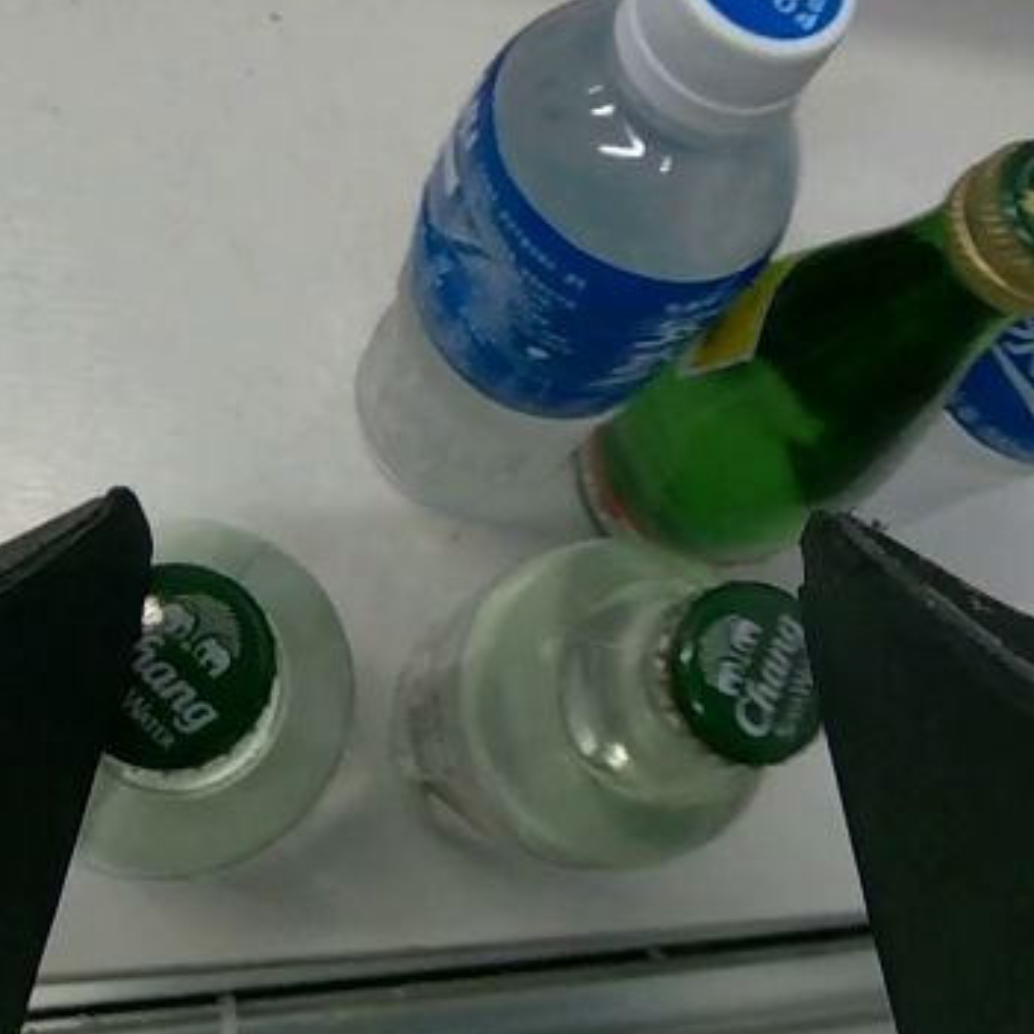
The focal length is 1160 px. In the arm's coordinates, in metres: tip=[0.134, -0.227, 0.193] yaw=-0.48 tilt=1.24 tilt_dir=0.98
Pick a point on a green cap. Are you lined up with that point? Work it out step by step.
Green cap: pixel (737, 652)
Spot straight below the gripper: (286, 672)
Offset right in the picture ≈ 0.046 m
Offset up in the picture ≈ -0.011 m
Picture right, in the arm's axes = (cos(yaw), sin(yaw)) = (cos(-0.48), sin(-0.48)) = (0.887, -0.462)
Picture up, in the arm's axes = (-sin(yaw), cos(yaw)) = (0.462, 0.887)
Move = offset right · picture right + offset up · picture up = 0.046 · (0.887, -0.462) + (-0.011) · (0.462, 0.887) = (0.036, -0.031) m
Goal = tip + move = (0.134, -0.227) + (0.036, -0.031) = (0.170, -0.258) m
Distance to move = √(0.036² + (-0.031)²) = 0.048 m
Lined up (within 0.02 m)? 0.048 ≥ 0.02, so no
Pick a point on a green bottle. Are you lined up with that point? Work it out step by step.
Green bottle: pixel (785, 410)
Spot straight below the gripper: (286, 672)
Offset right in the picture ≈ 0.089 m
Offset up in the picture ≈ 0.048 m
Picture right, in the arm's axes = (cos(yaw), sin(yaw)) = (cos(-0.48), sin(-0.48)) = (0.887, -0.462)
Picture up, in the arm's axes = (-sin(yaw), cos(yaw)) = (0.462, 0.887)
Move = offset right · picture right + offset up · picture up = 0.089 · (0.887, -0.462) + 0.048 · (0.462, 0.887) = (0.101, 0.001) m
Goal = tip + move = (0.134, -0.227) + (0.101, 0.001) = (0.235, -0.226) m
Distance to move = √(0.101² + 0.001²) = 0.101 m
Lined up (within 0.02 m)? 0.101 ≥ 0.02, so no
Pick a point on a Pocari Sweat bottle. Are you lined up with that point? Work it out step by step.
Pocari Sweat bottle: pixel (614, 181)
Spot straight below the gripper: (286, 672)
Offset right in the picture ≈ 0.027 m
Offset up in the picture ≈ 0.064 m
Picture right, in the arm's axes = (cos(yaw), sin(yaw)) = (cos(-0.48), sin(-0.48)) = (0.887, -0.462)
Picture up, in the arm's axes = (-sin(yaw), cos(yaw)) = (0.462, 0.887)
Move = offset right · picture right + offset up · picture up = 0.027 · (0.887, -0.462) + 0.064 · (0.462, 0.887) = (0.054, 0.044) m
Goal = tip + move = (0.134, -0.227) + (0.054, 0.044) = (0.188, -0.183) m
Distance to move = √(0.054² + 0.044²) = 0.070 m
Lined up (within 0.02 m)? 0.070 ≥ 0.02, so no
